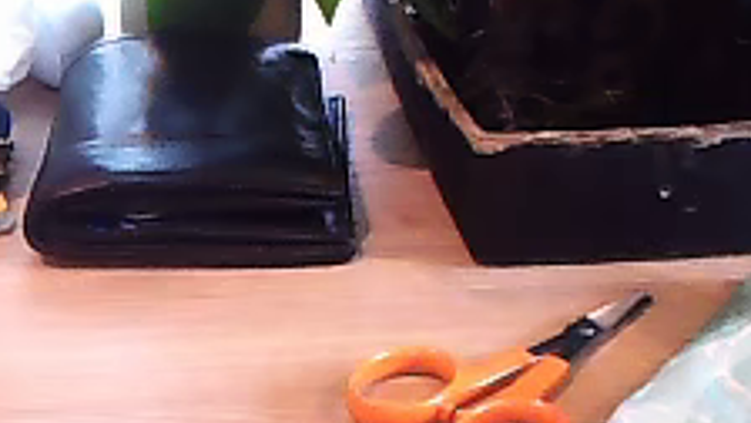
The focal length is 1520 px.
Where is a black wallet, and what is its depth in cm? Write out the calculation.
Pixel: (196, 152)
Endpoints: (48, 151), (347, 151)
Apparent span = 347 - 48 = 299 px
True span ≈ 8.8 cm
Depth = focal length · true span / apparent span = 1520 · 8.8 / 299 = 44.7 cm
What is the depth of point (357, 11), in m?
0.594
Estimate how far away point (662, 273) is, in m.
0.421
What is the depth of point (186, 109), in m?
0.465
